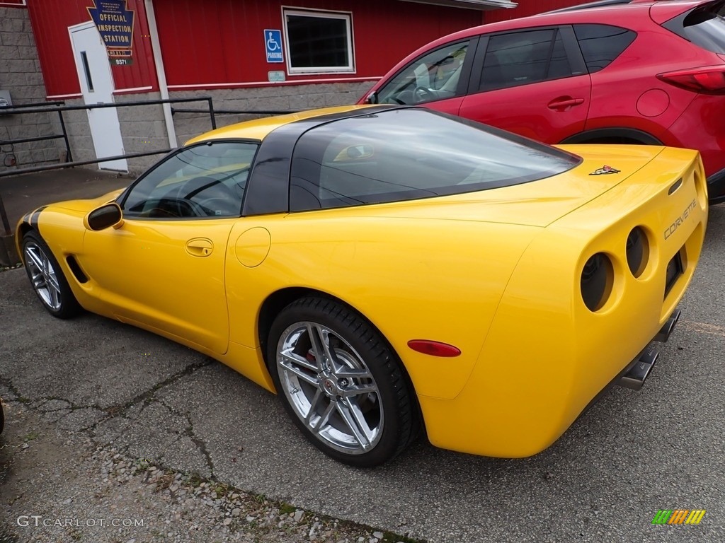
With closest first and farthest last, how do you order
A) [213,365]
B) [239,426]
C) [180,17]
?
[239,426] < [213,365] < [180,17]

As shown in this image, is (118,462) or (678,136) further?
(678,136)

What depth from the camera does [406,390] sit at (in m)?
1.95

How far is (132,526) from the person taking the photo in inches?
80.0

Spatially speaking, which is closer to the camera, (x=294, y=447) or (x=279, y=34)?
(x=294, y=447)

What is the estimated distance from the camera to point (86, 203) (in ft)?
12.1

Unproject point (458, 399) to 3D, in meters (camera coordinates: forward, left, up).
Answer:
(1.79, -0.32, -0.42)

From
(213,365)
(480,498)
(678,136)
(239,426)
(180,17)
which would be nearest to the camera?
(480,498)

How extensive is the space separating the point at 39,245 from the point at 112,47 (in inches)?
197

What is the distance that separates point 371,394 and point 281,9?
27.5 ft

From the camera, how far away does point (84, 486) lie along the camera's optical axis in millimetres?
2254

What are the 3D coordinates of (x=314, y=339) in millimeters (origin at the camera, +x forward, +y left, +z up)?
(2162, 190, -269)

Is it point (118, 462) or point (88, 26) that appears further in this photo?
point (88, 26)

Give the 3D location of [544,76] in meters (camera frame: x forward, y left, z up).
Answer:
(4.36, -1.46, 1.56)

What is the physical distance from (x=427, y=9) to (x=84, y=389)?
11.1 meters

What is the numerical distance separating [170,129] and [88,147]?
8.76 feet

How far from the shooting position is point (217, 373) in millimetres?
3064

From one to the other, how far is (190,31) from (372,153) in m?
6.72

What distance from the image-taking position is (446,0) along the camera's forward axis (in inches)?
451

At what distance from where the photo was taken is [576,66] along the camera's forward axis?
420 cm

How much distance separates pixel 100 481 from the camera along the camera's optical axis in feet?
7.47

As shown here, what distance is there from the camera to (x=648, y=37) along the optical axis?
389cm

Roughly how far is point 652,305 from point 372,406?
1085mm
